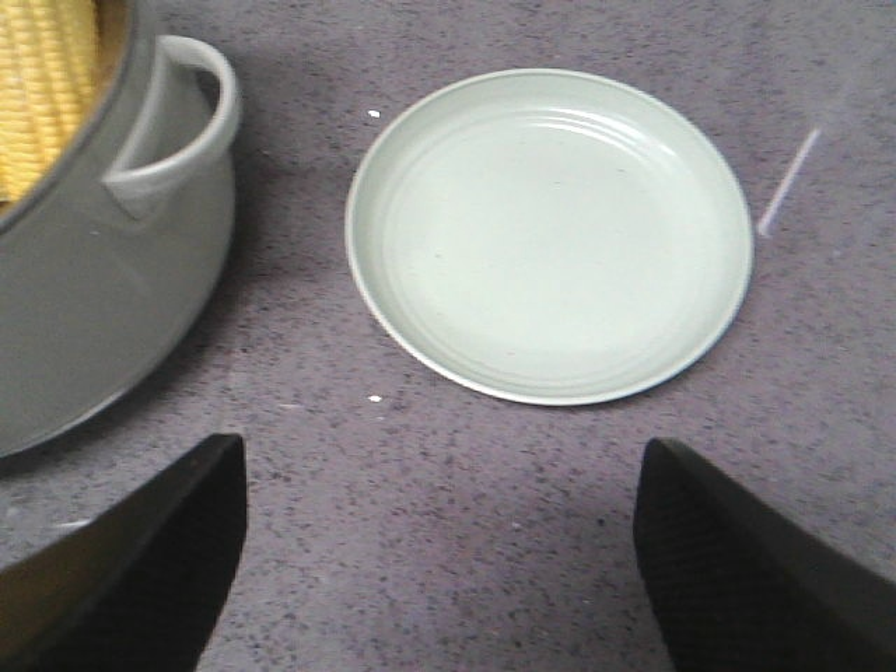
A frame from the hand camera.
pre-approach fingertip alignment for the pot:
122mm to the left and 1mm up.
